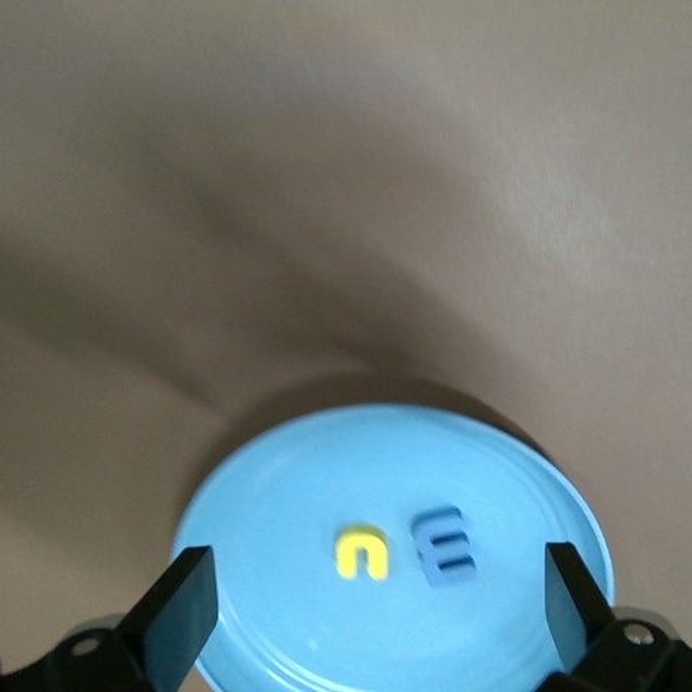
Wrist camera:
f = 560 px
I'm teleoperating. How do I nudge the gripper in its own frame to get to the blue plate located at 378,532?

0.7 centimeters to the left, then 3.4 centimeters down, then 8.6 centimeters forward

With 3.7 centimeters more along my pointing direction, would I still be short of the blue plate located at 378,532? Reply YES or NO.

YES

